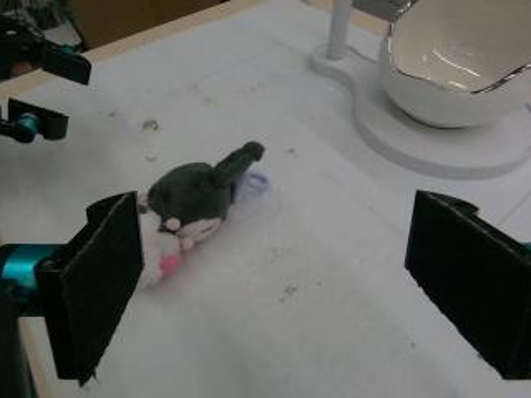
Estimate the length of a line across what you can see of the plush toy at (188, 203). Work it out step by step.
True span: about 5.2 cm
Edges: (164, 177), (213, 230)
Span in the image = sqrt((213 - 164)^2 + (230 - 177)^2) = 72 px
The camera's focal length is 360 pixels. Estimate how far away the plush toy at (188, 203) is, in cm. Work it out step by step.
Depth = focal length * true span / span in the image = 360 * 5.2 / 72 = 26.0 cm
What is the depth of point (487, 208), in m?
0.29
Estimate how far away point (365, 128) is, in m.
0.34
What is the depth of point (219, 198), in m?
0.26
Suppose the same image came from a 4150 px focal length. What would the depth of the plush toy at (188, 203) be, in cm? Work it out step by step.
Depth = focal length * true span / span in the image = 4150 * 5.2 / 72 = 299.7 cm
